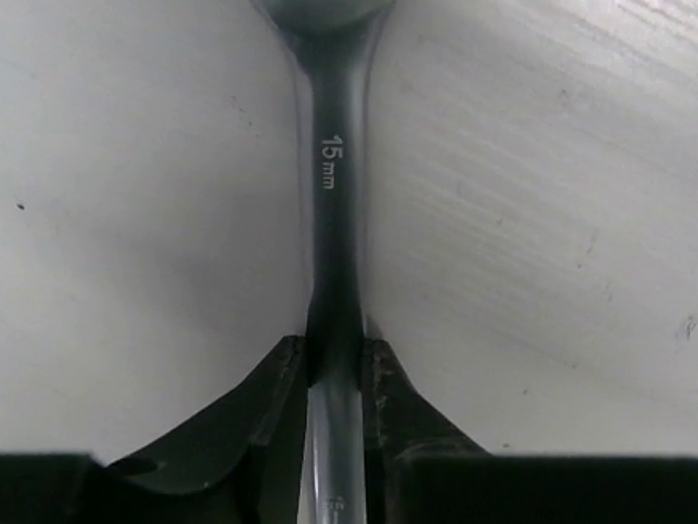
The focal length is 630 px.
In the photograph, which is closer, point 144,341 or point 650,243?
point 650,243

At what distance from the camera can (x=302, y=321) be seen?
0.15 metres

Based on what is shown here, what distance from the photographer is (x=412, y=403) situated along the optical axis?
0.10 meters

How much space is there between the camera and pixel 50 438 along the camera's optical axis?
0.17 metres

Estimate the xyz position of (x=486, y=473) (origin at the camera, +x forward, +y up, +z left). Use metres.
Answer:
(0.033, -0.011, -0.007)

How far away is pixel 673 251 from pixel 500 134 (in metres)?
0.04

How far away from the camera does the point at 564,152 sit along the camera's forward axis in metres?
0.12

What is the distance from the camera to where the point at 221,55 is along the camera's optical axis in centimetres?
12.1

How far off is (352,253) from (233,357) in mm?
43

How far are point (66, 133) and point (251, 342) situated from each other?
6.1 centimetres

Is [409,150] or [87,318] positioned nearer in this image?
[409,150]

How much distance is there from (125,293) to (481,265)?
82 millimetres

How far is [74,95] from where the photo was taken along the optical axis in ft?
0.42

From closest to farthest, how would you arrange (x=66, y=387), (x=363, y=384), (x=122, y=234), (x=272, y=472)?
1. (x=272, y=472)
2. (x=363, y=384)
3. (x=122, y=234)
4. (x=66, y=387)

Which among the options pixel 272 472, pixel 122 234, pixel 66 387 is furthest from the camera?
pixel 66 387

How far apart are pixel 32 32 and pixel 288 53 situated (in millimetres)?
50

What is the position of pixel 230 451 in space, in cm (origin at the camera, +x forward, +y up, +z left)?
(8.1, -2.5, 1.5)

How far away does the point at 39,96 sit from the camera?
0.13m

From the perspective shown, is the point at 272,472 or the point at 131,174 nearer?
the point at 272,472

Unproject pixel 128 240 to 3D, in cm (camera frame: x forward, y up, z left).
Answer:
(14.1, 0.5, 4.9)

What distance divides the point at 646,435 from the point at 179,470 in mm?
125

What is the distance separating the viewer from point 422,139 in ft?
0.41

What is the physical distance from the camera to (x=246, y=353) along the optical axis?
152 millimetres
